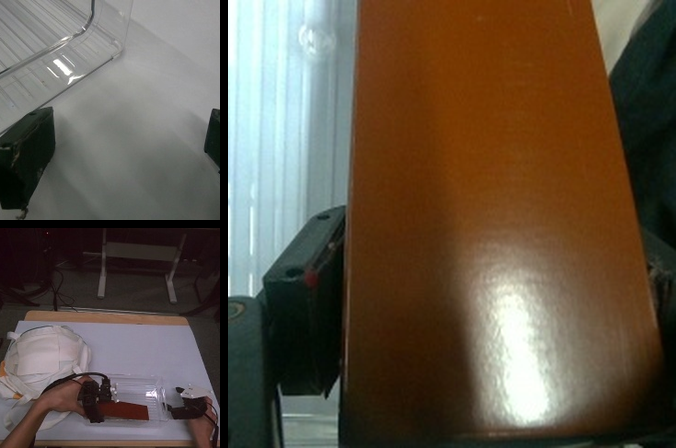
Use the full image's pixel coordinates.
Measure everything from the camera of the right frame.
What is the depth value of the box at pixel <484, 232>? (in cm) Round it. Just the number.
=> 8
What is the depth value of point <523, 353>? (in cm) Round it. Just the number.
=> 7
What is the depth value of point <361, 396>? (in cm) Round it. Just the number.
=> 6
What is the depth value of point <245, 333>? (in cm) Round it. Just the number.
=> 6
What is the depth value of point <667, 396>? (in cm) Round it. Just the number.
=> 7
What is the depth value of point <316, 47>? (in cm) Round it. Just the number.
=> 17
